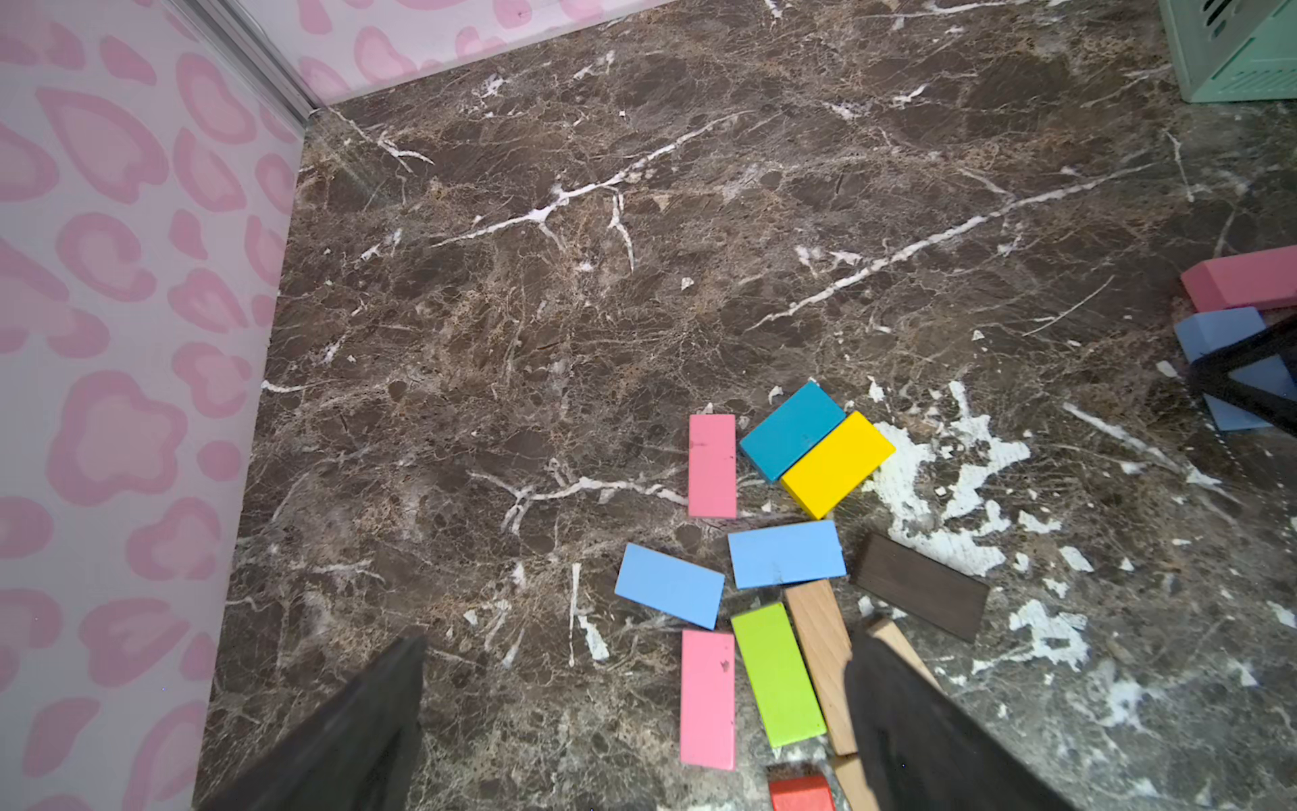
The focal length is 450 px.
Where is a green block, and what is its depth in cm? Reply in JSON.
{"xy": [763, 632], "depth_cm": 24.7}
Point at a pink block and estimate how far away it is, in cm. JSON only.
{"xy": [709, 649], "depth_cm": 25.0}
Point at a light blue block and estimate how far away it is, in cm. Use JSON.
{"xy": [794, 553], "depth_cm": 25.6}
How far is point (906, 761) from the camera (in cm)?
8.0
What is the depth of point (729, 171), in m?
0.361
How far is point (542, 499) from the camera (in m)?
0.310
